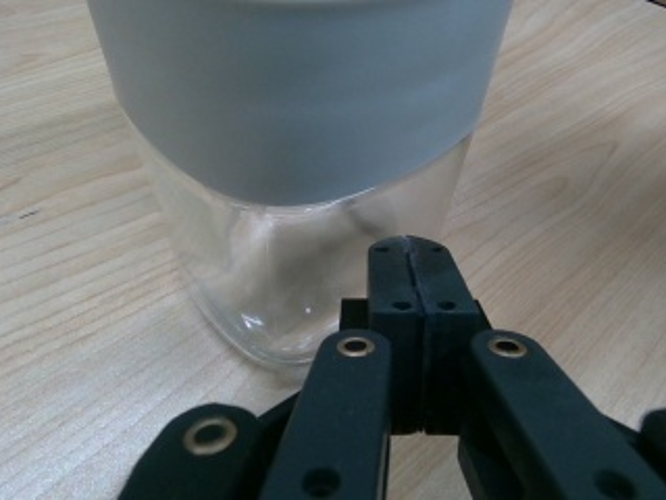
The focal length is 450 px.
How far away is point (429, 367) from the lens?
0.267ft

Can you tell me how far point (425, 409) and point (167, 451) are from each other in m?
0.047

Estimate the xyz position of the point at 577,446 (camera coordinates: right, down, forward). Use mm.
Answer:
(28, 23, 51)

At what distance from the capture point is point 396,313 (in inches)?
3.18

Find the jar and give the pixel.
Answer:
(304, 157)

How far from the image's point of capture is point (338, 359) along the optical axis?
70mm

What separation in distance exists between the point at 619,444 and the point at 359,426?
3.1cm

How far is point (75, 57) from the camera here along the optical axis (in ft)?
1.041

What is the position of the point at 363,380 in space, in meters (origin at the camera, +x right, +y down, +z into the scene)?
(0.004, 0.019, 0.065)

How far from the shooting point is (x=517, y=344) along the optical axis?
0.072 metres

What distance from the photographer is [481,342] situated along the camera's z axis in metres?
0.073

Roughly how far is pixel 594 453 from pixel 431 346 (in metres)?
0.034

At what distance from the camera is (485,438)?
0.232 ft

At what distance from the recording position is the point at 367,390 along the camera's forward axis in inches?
2.47
